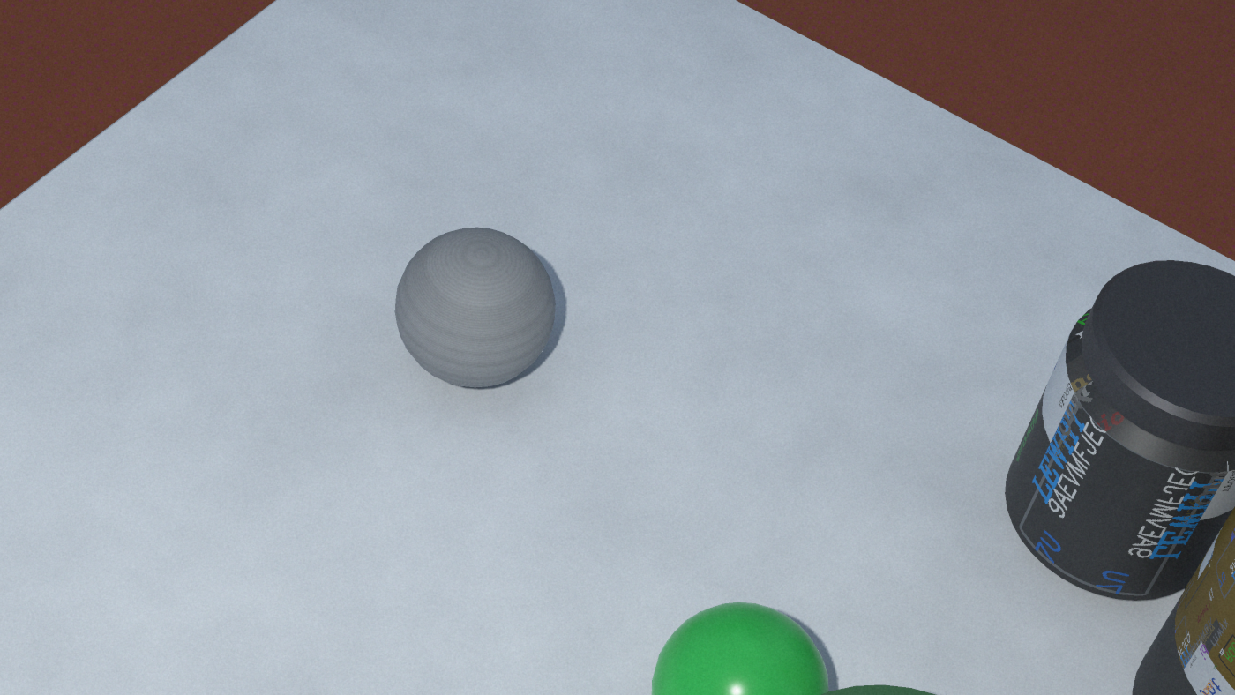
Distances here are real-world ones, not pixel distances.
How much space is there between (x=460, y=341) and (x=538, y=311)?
0.089 feet

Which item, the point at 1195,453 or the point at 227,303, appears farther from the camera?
the point at 227,303

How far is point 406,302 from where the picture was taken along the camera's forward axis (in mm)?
654

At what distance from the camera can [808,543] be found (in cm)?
65.7

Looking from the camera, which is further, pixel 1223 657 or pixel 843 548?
pixel 843 548

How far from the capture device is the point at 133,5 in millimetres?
1694

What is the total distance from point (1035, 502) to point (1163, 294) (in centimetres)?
7.9

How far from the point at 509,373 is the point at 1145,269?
0.659ft

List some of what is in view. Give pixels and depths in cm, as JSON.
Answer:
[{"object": "ball", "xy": [475, 307], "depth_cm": 64.3}]

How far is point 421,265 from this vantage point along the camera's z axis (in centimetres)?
65.3

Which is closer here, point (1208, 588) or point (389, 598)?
point (1208, 588)

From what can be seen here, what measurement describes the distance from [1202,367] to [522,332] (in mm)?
208

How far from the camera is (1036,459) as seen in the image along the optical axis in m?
0.644

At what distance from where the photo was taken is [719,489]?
66.7 cm

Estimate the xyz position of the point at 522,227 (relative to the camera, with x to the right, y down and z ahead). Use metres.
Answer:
(-0.034, -0.043, 0.731)

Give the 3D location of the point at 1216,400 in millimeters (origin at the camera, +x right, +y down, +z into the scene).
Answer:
(173, 15, 592)

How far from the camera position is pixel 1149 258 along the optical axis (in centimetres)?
76.1

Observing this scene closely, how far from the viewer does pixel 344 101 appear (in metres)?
0.761
